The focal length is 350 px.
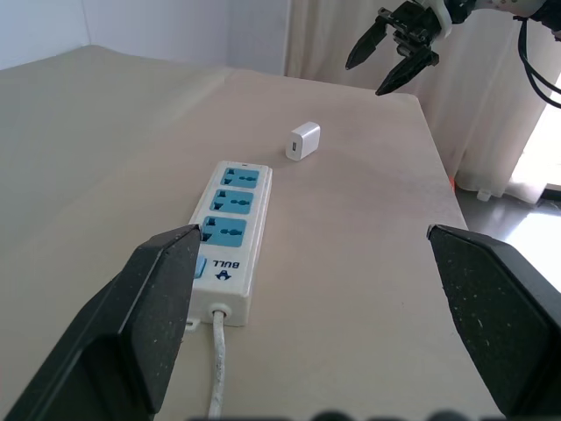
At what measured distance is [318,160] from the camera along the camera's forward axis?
0.43m

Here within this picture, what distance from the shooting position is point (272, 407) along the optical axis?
190 millimetres

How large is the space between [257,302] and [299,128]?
23.7 cm

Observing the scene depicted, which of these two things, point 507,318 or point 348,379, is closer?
point 507,318

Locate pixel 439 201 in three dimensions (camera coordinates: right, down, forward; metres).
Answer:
(0.175, -0.011, 0.382)

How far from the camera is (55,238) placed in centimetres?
28.3

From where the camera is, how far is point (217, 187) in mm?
299

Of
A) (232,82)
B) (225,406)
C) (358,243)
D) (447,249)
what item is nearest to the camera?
(447,249)

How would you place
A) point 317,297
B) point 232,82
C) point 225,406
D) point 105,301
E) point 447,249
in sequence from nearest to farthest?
point 105,301, point 447,249, point 225,406, point 317,297, point 232,82

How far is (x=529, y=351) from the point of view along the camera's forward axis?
0.204ft

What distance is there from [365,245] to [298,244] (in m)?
0.06

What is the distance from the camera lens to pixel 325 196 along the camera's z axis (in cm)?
36.9

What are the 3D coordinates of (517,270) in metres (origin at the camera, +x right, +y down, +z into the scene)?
(0.047, 0.012, 0.069)

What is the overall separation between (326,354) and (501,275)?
0.17 metres

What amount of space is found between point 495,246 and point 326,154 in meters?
0.38

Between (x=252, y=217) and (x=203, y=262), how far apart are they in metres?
0.06

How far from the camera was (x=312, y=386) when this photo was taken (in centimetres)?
20.2

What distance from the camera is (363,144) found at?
1.592 ft

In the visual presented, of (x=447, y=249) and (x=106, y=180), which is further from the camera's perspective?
(x=106, y=180)

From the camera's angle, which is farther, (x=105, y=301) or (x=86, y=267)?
(x=86, y=267)

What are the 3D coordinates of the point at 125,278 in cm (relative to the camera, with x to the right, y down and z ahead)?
(-3.1, 1.3, 6.7)

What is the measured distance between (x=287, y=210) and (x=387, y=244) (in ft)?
0.33

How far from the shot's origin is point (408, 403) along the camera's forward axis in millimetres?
200
